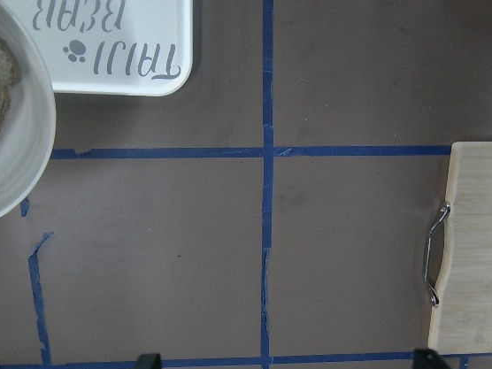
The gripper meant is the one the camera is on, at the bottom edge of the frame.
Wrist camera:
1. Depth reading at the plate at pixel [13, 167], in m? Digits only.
0.358
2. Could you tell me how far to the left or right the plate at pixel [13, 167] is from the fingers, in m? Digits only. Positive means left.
+0.222
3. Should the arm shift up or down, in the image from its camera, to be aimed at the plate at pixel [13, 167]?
up
